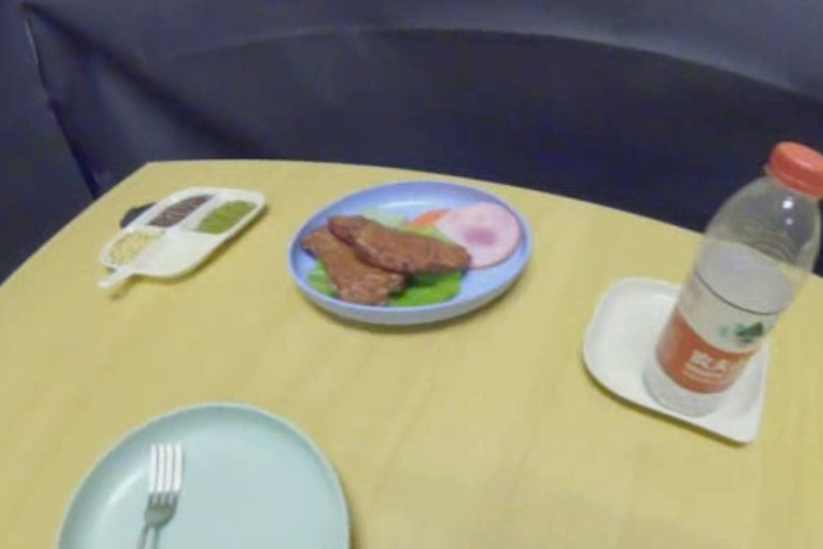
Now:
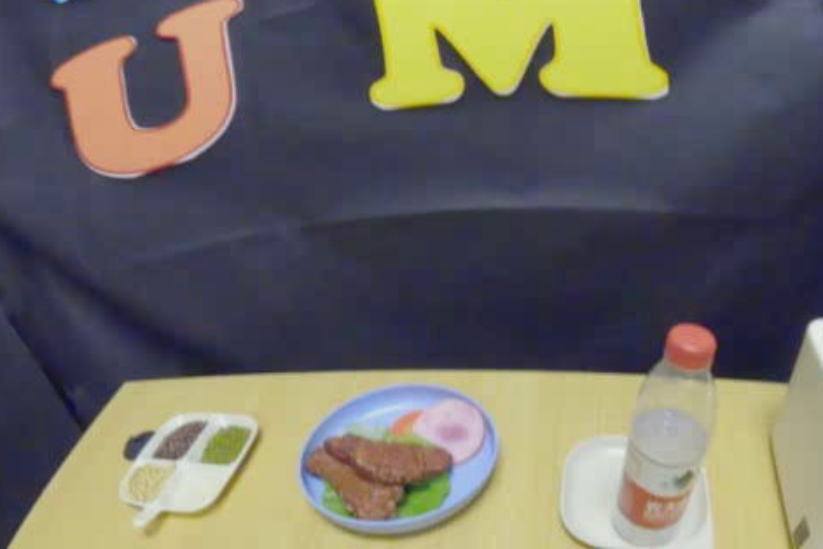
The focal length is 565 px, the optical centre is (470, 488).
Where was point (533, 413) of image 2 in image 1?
[579, 240]
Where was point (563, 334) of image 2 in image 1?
[640, 179]
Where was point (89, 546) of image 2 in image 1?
[49, 314]
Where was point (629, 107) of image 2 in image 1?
out of view
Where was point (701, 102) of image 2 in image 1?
out of view
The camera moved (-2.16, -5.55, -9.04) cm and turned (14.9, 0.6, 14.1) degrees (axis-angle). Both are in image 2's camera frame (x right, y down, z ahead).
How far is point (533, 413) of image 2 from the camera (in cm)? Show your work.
Match in image 1: (579, 240)
Lens distortion: too large to triangulate
Depth by eye ≈ 61.3 cm
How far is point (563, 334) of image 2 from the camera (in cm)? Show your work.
Match in image 1: (640, 179)
Lens distortion: too large to triangulate
Depth by eye ≈ 70.3 cm
